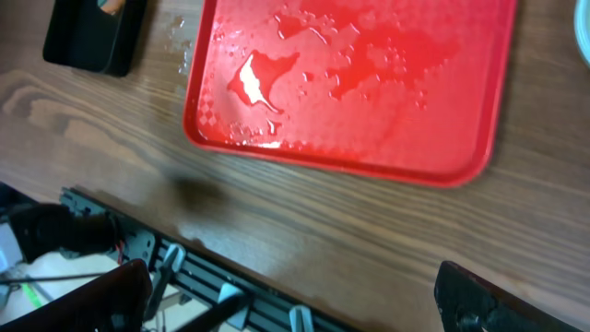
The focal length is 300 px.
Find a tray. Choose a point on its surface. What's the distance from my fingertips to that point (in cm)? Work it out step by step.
Where the fingertips would meet: at (291, 274), depth ~ 9.5 cm
Tray: at (343, 86), depth ~ 38.5 cm
Ahead = object depth - fingertip depth = 38.5 - 9.5 = 29.0 cm
Right of the fingertips ~ 6.6 cm
Down from the fingertips ~ -13.6 cm
Straight-line distance = sqrt(ahead**2 + right**2 + down**2) = sqrt(29.0**2 + 6.6**2 + (-13.6)**2) = 32.7 cm
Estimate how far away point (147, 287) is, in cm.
9.5
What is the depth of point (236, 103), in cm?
43.8
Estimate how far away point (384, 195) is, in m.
0.358
